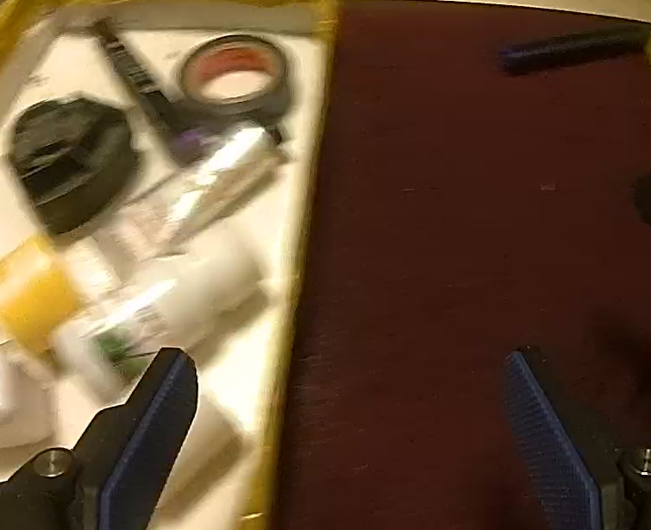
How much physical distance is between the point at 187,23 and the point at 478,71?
0.546ft

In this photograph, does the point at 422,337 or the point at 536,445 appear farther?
the point at 422,337

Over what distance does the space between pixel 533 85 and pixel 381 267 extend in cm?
14.2

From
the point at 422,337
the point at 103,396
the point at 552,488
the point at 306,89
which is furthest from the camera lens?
the point at 306,89

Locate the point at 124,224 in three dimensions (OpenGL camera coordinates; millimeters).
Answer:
(-85, 16, -215)

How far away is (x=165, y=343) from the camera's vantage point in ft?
0.55

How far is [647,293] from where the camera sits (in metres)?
0.20

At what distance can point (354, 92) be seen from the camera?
0.26 m

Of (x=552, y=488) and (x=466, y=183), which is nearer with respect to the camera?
(x=552, y=488)

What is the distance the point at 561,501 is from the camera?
0.259ft

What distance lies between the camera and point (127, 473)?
79 mm

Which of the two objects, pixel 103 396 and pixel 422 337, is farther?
pixel 422 337

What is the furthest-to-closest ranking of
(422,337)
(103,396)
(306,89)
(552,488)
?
(306,89)
(422,337)
(103,396)
(552,488)

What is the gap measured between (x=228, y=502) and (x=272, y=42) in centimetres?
21.2

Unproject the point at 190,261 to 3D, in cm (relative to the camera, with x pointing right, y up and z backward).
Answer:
(-4.5, 0.1, -17.7)

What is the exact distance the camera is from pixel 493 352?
0.20m

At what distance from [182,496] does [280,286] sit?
8.8 cm

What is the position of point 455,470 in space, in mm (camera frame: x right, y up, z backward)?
(45, -73, -176)

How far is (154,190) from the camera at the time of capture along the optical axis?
216 mm

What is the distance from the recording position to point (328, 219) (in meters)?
0.23

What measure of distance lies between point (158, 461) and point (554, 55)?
28.2cm

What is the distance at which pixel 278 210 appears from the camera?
0.736 ft

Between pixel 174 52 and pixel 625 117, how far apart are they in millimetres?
253
